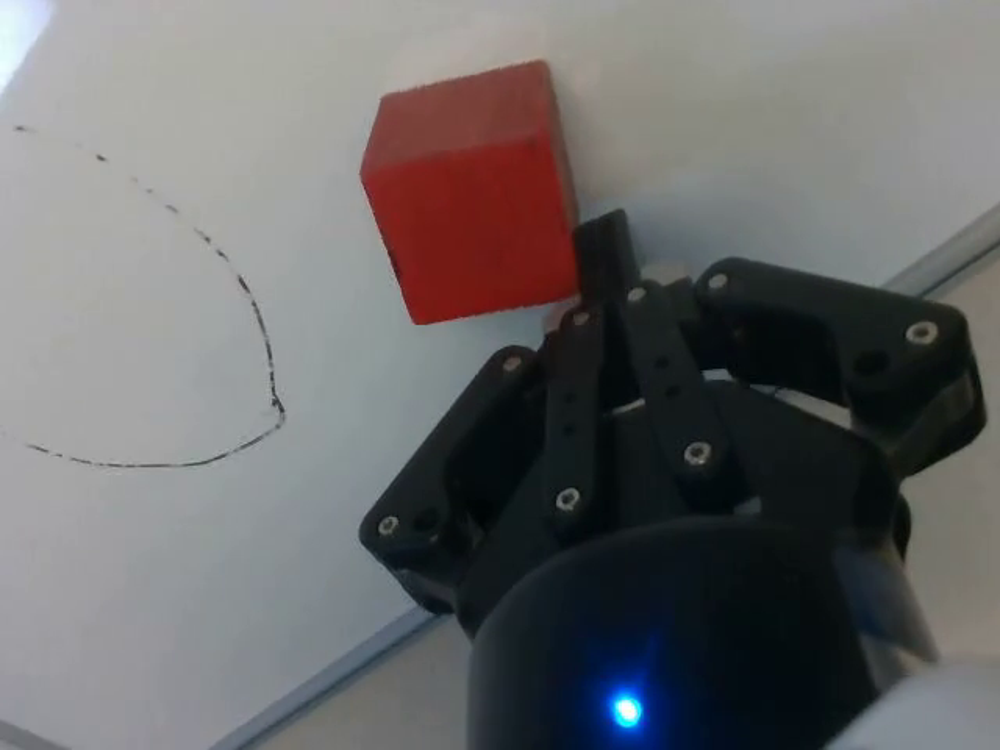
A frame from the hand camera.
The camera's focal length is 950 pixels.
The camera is 0.26 m above the work surface.
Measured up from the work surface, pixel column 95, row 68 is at 0.00 m.
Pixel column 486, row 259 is 0.07 m above the work surface.
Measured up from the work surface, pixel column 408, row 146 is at 0.06 m.
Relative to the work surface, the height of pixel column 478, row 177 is 0.07 m.
